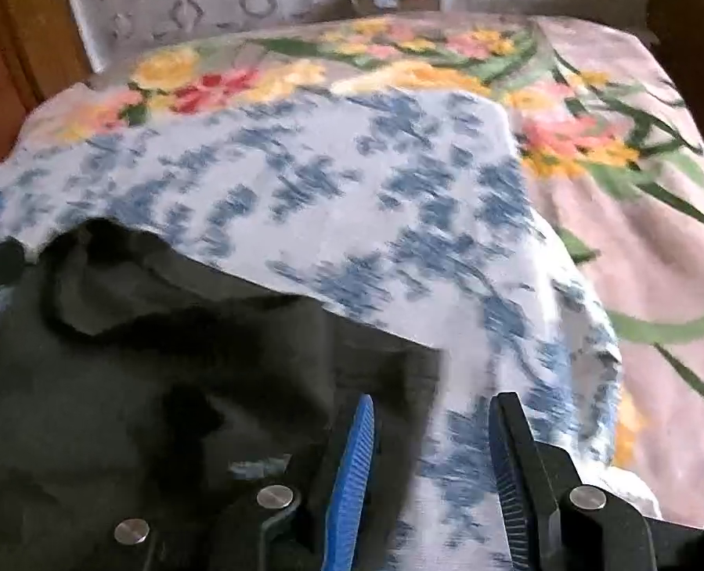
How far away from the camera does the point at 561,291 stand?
0.395 meters

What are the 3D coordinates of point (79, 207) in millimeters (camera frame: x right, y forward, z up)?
(-183, 284, 51)

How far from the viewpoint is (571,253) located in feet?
1.727

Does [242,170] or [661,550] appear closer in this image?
[661,550]

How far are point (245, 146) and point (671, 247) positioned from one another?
50.2 cm

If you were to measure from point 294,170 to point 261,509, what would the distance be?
20.8 centimetres

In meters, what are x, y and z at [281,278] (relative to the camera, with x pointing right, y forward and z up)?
(-0.030, 0.207, 0.003)

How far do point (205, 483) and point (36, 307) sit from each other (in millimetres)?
115

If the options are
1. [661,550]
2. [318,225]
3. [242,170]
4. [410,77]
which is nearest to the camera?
[661,550]

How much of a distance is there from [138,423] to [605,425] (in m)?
0.272

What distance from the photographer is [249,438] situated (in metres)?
0.147

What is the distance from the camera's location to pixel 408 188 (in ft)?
0.764

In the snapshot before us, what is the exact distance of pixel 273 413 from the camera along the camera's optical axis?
15.2cm

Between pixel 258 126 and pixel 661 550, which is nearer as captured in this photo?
pixel 661 550

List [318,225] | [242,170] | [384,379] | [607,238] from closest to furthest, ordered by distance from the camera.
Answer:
[384,379]
[318,225]
[242,170]
[607,238]

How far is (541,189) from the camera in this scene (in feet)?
1.984

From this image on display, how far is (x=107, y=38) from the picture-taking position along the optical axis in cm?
179.6

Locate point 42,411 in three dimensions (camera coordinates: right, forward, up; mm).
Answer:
(-123, 158, -47)

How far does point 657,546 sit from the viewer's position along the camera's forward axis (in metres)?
0.062

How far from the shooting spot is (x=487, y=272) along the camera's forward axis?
0.624 feet

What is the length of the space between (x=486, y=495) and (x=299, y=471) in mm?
71

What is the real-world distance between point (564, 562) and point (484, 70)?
0.950m

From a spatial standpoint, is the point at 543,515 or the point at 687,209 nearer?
the point at 543,515
